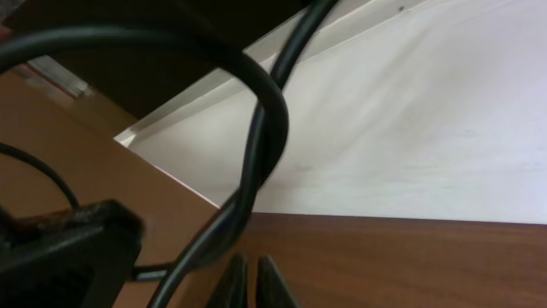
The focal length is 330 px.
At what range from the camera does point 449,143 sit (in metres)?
0.385

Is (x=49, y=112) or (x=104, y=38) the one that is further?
(x=49, y=112)

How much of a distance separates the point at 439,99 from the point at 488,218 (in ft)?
0.819

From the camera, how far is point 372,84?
35.1cm

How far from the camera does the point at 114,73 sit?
2.923ft

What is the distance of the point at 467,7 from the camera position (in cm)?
24.9

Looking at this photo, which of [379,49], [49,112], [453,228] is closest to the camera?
[379,49]

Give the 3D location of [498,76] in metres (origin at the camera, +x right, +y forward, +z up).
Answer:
(0.189, 0.289, 0.066)

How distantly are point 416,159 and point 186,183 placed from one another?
70.6 cm

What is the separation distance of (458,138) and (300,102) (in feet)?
0.600

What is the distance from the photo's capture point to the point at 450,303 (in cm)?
46.3

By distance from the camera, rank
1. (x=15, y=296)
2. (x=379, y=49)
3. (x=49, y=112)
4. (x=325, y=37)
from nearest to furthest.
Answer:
(x=15, y=296)
(x=379, y=49)
(x=325, y=37)
(x=49, y=112)

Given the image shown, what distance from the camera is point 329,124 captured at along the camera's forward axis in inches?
17.42

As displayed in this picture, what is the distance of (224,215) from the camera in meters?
0.100

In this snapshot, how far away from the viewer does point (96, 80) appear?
0.875 m

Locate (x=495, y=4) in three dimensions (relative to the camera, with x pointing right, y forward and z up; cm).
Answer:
(15.6, 24.0, 10.6)

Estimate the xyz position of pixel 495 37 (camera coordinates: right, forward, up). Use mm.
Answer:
(169, 260, 89)

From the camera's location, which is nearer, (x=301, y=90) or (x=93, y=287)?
(x=93, y=287)

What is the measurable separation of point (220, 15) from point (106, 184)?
0.620 metres

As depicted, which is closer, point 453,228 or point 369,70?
point 369,70

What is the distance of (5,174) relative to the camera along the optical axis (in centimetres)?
69.3

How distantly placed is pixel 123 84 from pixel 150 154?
8.72 inches

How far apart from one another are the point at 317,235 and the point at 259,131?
2.158 feet
